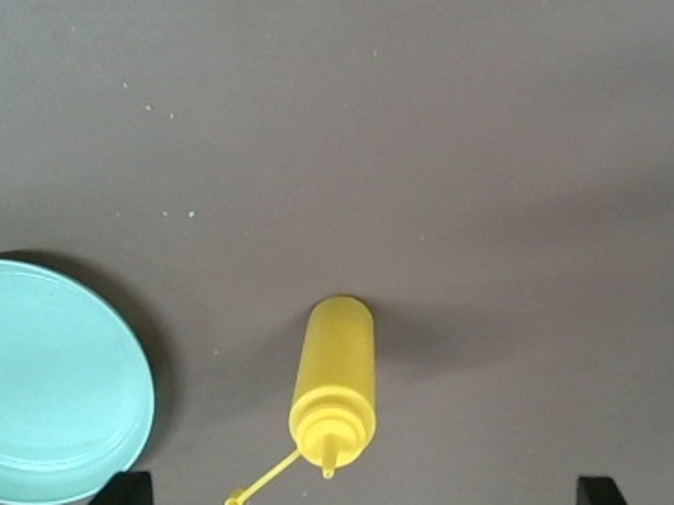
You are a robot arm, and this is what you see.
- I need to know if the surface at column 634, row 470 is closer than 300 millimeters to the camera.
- no
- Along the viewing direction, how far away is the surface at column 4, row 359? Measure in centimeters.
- 56.2 centimeters
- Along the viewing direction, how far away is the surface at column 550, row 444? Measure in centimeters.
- 55.4 centimeters
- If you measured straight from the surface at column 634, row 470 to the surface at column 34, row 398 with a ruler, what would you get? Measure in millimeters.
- 468 millimeters
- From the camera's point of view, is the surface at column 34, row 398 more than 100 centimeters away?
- no
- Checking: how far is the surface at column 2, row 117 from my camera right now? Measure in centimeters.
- 50.8 centimeters
